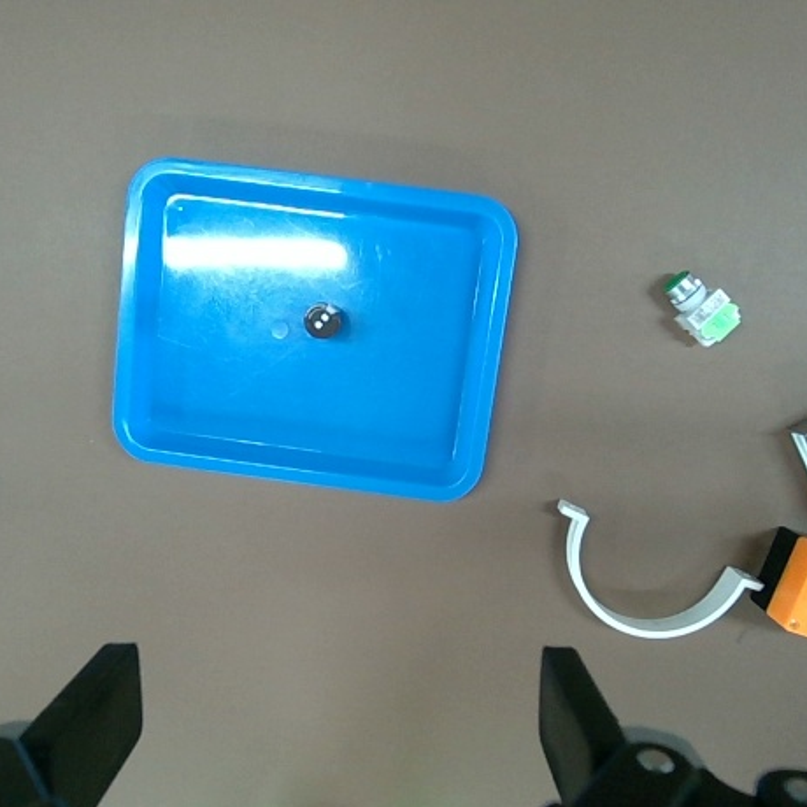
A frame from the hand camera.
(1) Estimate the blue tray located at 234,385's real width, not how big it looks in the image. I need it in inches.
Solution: 13.0 inches
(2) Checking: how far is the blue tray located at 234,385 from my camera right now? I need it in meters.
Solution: 0.623 meters
